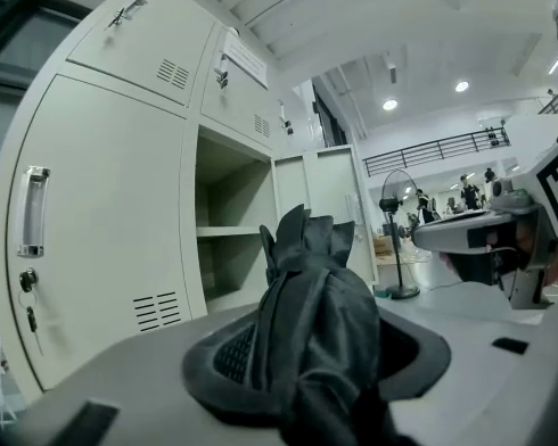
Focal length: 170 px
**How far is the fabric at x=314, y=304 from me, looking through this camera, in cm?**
About 8.5 cm.

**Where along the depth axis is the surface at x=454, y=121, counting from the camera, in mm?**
3218 mm or so.

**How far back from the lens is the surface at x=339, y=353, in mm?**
68 mm.

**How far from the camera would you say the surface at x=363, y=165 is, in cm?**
Looks like 545.1 cm.

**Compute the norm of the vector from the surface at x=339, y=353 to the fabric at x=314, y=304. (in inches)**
Close to 1.1 in.

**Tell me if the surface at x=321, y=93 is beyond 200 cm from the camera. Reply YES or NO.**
YES

